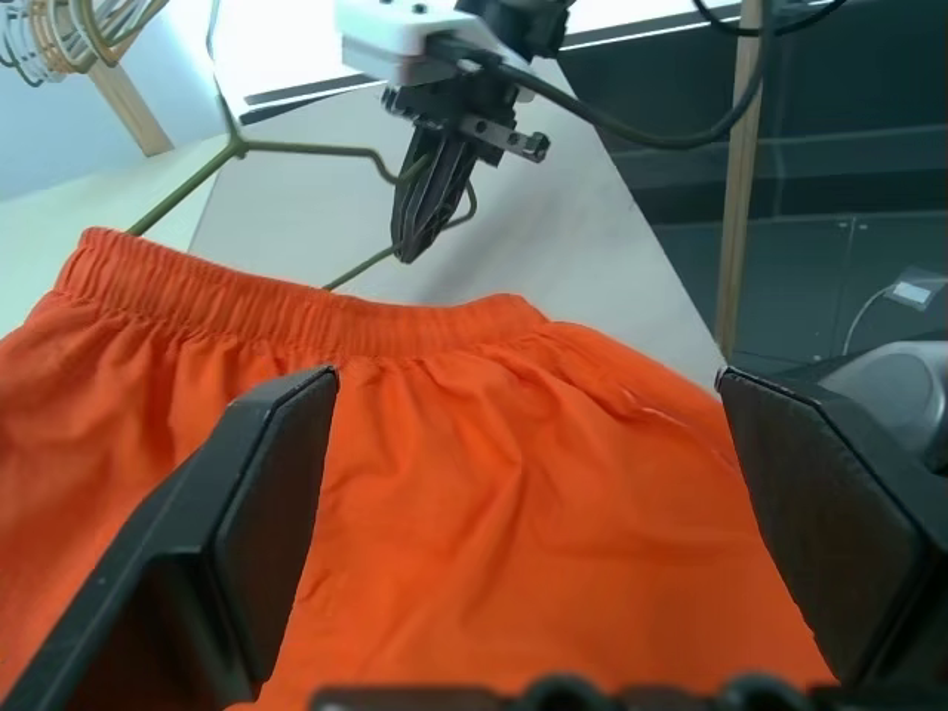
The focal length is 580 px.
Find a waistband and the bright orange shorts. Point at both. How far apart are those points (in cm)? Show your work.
Waistband: pixel (328, 317), depth ≈ 26.9 cm
Bright orange shorts: pixel (535, 510), depth ≈ 25.1 cm
Difference in the image plane ≈ 12.6 cm
Depth difference = 26.9 - 25.1 = 1.8 cm
Distance = √(difference in the image plane² + depth difference²) = √(12.6² + 1.8²) = 12.7 cm
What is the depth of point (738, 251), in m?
0.785
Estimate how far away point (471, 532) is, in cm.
24.7
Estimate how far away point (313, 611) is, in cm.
24.3
